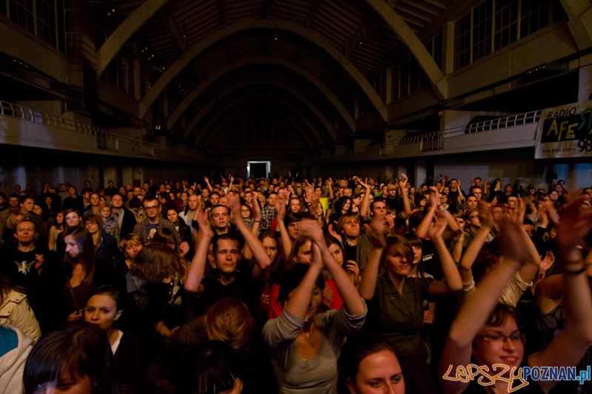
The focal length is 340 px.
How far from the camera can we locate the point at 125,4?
67.4ft

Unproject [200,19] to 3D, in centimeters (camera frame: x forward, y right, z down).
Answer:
(2612, -734, -1360)

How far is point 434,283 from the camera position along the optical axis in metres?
2.75

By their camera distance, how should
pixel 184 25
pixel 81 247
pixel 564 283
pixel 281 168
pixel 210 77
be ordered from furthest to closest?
pixel 281 168 > pixel 210 77 > pixel 184 25 > pixel 81 247 > pixel 564 283

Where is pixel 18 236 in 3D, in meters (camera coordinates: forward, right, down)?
(3.83, -3.11, 0.45)

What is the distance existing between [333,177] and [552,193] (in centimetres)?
3669

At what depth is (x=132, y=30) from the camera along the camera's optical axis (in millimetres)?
19125

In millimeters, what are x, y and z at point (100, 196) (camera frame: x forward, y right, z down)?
(8031, -4607, -17)

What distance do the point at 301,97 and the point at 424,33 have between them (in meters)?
23.4

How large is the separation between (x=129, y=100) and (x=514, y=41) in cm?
2349

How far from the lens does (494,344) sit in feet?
5.70

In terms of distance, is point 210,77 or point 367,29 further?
point 210,77

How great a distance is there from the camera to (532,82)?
14641 mm

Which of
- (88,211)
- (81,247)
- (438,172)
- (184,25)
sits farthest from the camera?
(184,25)

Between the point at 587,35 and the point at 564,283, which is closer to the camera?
the point at 564,283

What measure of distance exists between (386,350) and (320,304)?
0.64m

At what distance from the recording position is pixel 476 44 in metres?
18.5

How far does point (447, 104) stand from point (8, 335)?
2191cm

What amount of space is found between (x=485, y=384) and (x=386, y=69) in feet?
97.5

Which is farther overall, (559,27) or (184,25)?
(184,25)

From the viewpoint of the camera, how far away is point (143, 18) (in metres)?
19.0

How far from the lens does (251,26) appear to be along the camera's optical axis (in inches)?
1138

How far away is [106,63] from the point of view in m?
18.7
